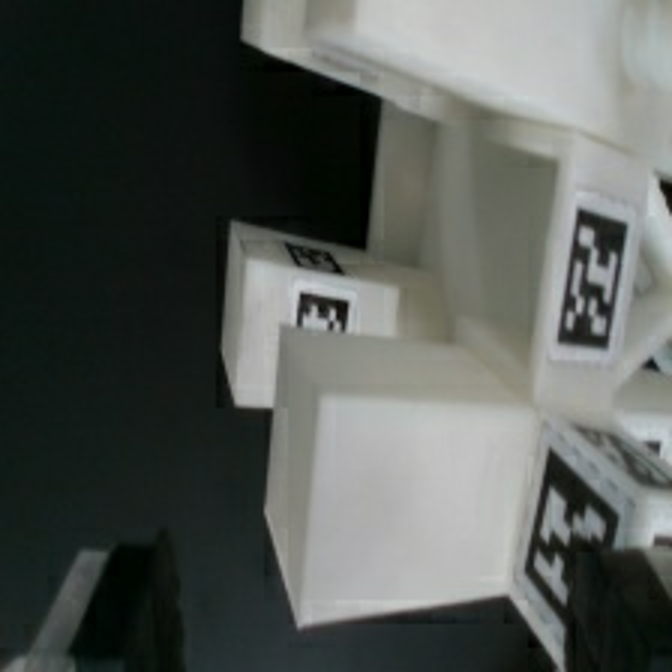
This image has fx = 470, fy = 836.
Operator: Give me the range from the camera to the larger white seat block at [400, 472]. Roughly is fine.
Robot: The camera is separated from the larger white seat block at [400, 472] by 11 cm.
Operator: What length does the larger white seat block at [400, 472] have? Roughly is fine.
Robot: The physical length of the larger white seat block at [400, 472] comes to roughly 7 cm.
